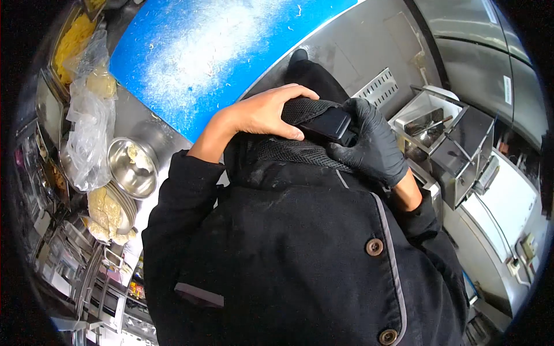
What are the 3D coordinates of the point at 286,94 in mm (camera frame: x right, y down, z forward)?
(8, -126, 260)

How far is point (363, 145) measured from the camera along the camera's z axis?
0.225 m

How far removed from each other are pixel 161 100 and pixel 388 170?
1.424ft

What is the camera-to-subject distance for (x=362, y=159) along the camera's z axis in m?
0.230

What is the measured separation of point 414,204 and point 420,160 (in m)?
1.092

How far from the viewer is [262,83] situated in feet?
3.387

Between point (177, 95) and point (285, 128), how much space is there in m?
0.236

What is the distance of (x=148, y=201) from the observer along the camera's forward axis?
354 mm

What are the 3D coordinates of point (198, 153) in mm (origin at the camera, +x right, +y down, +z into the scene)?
(-127, -32, 248)

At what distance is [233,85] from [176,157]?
0.171 metres

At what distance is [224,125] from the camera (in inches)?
9.54

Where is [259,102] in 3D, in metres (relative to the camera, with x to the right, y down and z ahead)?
(-0.033, -0.107, 0.247)

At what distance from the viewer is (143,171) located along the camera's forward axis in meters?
0.400

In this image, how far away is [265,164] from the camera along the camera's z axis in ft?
0.902

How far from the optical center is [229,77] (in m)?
0.291

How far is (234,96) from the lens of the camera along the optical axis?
317 millimetres
